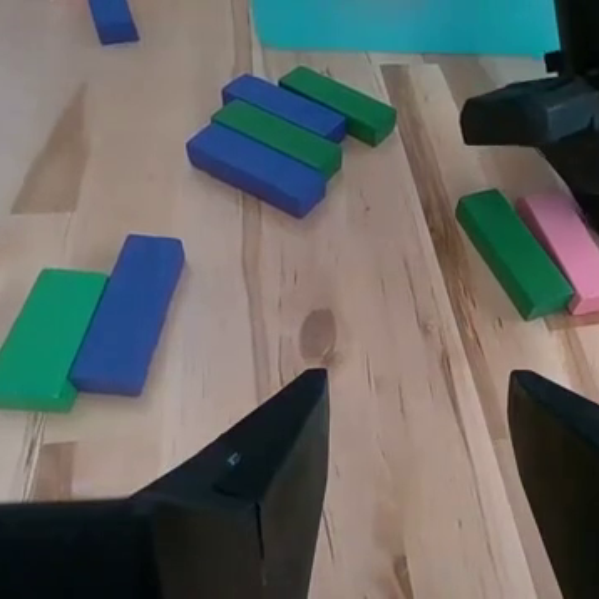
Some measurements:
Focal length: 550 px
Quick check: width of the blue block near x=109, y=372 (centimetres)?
roughly 2.8 cm

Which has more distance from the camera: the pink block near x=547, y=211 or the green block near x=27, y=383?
It's the pink block.

